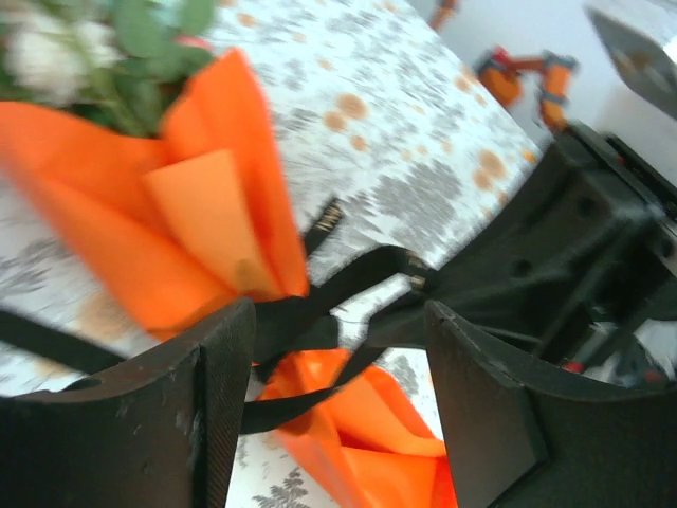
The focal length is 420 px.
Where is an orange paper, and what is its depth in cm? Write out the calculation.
Pixel: (180, 219)
Endpoints: (55, 227), (280, 169)
Span in the image = √((280 - 55)² + (227 - 169)²) = 232 px
Real span ≈ 16.3 cm
Depth = focal length · real span / span in the image = 420 · 16.3 / 232 = 29.5 cm
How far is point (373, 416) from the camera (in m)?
0.28
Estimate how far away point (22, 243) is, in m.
0.31
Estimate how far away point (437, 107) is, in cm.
58.3
